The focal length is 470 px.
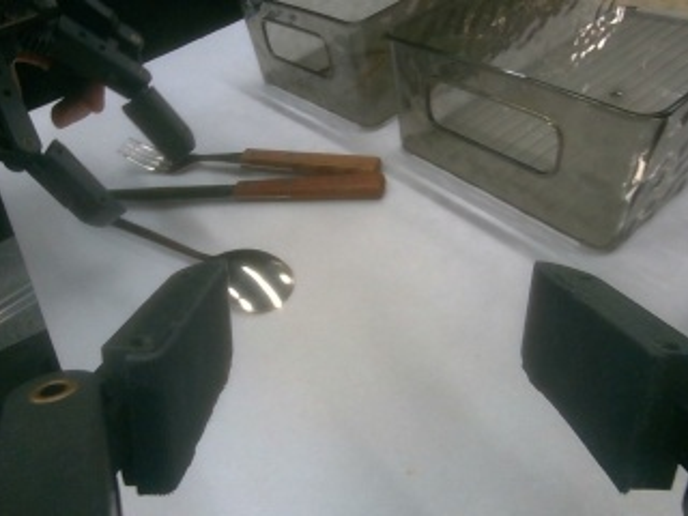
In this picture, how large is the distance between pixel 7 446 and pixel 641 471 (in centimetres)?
8.8

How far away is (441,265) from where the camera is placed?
242 mm

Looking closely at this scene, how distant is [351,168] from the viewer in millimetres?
294

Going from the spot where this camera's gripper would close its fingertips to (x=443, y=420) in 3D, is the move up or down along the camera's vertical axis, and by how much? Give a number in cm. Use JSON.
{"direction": "down", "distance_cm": 5.8}

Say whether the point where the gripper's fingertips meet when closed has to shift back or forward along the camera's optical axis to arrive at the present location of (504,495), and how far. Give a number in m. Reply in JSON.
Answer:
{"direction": "forward", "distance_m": 0.053}

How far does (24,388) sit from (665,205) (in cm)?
28.1

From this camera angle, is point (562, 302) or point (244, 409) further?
point (244, 409)

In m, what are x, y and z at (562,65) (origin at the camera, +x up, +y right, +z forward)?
(0.144, 0.163, 0.350)

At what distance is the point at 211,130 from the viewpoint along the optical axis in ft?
1.237

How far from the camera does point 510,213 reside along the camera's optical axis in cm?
25.9

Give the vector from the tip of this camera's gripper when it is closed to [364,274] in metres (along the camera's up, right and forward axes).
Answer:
(-0.002, 0.004, 0.134)

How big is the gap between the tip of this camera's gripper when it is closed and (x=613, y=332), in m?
0.053

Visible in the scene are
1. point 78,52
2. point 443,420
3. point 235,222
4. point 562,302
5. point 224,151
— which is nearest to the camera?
point 562,302

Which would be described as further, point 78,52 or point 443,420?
point 78,52

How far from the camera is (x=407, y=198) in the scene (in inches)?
11.09

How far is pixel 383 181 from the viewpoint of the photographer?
28.2cm

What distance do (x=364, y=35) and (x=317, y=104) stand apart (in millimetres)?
90

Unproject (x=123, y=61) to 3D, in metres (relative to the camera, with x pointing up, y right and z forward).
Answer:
(0.104, -0.117, 0.244)

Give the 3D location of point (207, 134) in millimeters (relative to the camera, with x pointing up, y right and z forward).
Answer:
(99, -110, 373)

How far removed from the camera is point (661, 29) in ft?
1.188

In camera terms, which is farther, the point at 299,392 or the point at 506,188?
the point at 506,188

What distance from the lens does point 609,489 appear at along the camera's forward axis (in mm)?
162

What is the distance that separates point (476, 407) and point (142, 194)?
0.847ft

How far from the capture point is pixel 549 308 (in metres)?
0.091

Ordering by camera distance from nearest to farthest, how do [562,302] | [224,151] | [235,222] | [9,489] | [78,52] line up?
1. [9,489]
2. [562,302]
3. [78,52]
4. [235,222]
5. [224,151]

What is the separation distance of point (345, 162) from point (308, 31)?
101mm

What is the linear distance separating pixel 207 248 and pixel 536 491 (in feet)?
0.685
